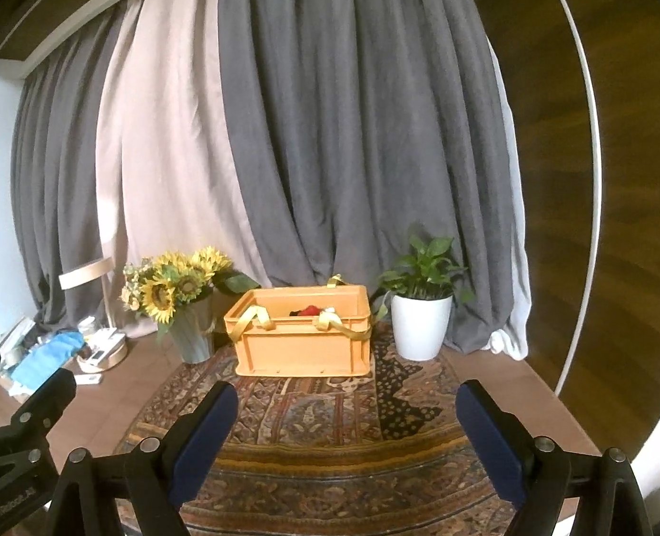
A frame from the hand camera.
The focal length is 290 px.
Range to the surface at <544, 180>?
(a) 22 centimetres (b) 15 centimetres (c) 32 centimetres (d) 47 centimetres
(d) 47 centimetres
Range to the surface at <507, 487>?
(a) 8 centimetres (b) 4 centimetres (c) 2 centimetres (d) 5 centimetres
(d) 5 centimetres
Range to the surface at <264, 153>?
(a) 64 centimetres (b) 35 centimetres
(a) 64 centimetres
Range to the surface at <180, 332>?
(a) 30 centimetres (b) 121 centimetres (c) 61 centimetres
(c) 61 centimetres
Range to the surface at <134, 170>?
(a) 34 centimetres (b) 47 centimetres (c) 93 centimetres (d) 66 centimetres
(d) 66 centimetres
